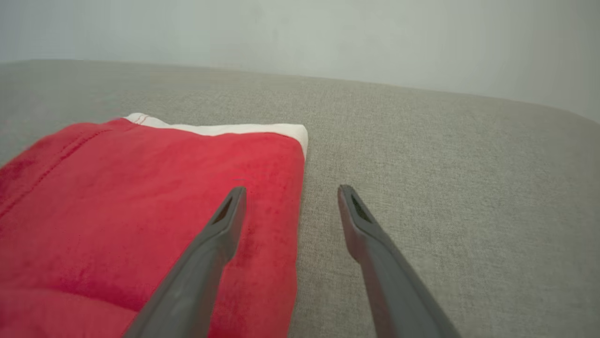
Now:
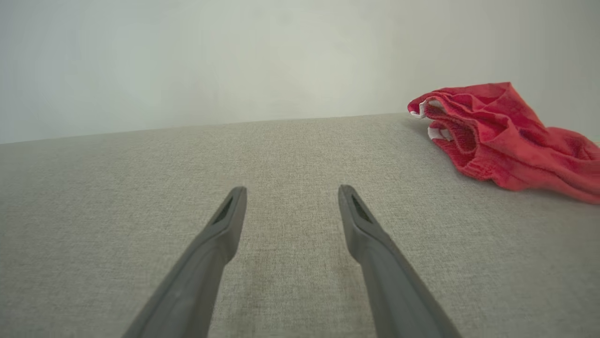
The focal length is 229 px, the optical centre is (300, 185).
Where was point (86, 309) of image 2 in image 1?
hidden
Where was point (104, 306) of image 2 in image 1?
hidden
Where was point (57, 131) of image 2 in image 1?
[112, 54]
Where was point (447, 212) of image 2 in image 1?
[550, 268]
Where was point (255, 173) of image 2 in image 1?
[328, 165]
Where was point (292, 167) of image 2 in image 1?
[370, 164]
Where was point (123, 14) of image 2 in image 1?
out of view
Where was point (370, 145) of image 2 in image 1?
[466, 148]
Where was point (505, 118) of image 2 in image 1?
out of view
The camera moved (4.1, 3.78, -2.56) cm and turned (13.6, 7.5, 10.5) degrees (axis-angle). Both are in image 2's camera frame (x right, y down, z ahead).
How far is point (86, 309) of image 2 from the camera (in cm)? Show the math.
Match in image 1: hidden, so can't triangulate
Estimated depth ≈ 12.3 cm
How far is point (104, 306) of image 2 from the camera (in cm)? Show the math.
Match in image 1: hidden, so can't triangulate
Estimated depth ≈ 12.4 cm
